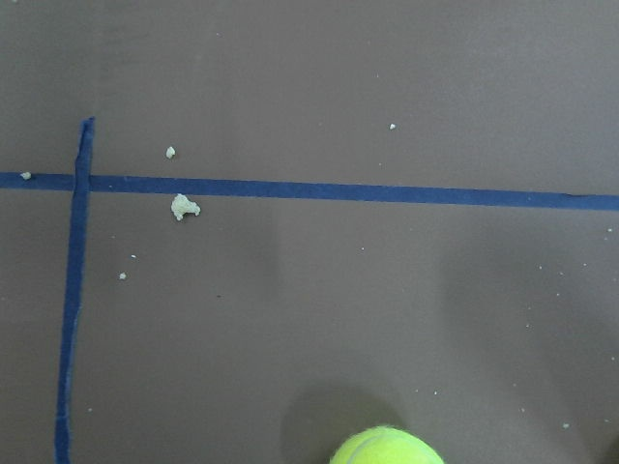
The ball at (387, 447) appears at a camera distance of 233 mm.
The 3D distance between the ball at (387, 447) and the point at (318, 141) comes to 176 mm.
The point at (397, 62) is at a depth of 280 mm.
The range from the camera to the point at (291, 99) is 276 mm.
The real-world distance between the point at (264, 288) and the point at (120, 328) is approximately 87 mm.
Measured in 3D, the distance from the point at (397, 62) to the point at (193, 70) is 125 mm.
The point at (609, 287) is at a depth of 279 mm.
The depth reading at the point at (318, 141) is 275 mm.
